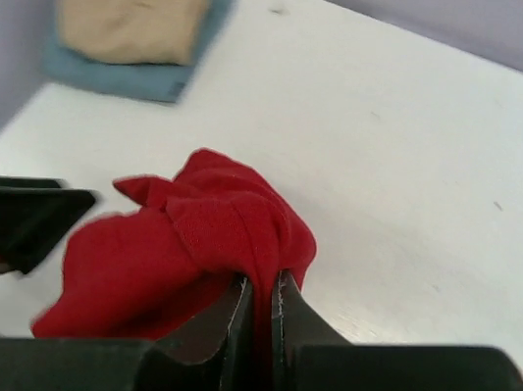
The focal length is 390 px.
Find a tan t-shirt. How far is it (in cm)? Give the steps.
Position in the image: (112, 26)
Edges: (58, 28), (198, 28)
Span in the image = 198 - 58 = 140 px
Physical span ≈ 20.3 cm
Depth = focal length * physical span / span in the image = 390 * 20.3 / 140 = 56.5 cm
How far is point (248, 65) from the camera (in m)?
0.608
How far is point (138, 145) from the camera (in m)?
0.575
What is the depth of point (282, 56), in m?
0.607
